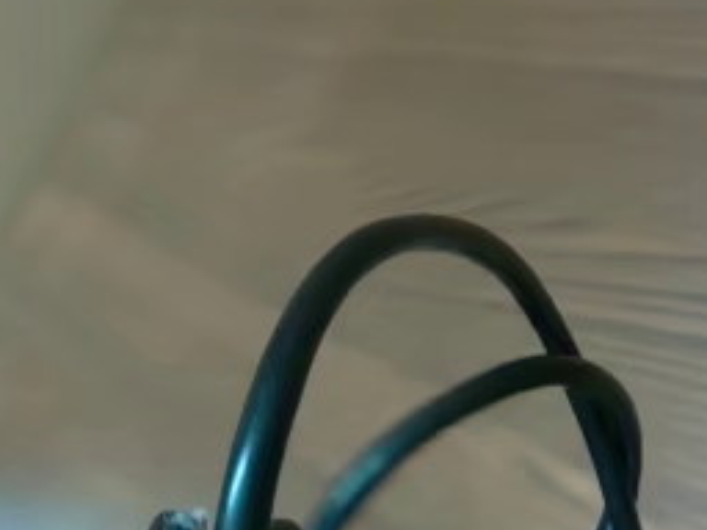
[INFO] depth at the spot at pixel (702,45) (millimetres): 499
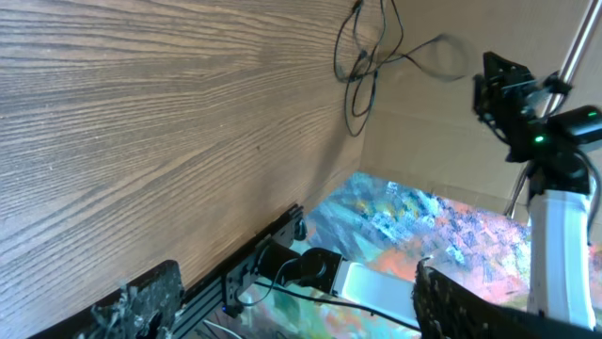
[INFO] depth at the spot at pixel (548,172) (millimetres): 450
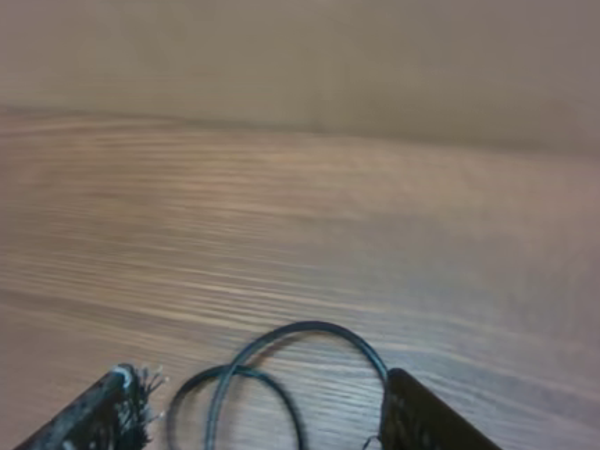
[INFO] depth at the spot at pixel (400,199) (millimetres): 315
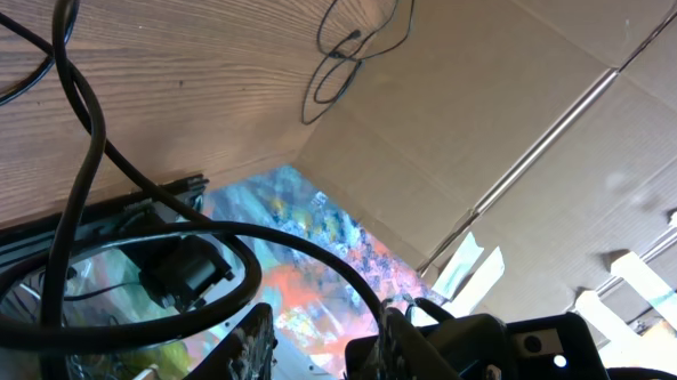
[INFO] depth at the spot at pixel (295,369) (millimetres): 428
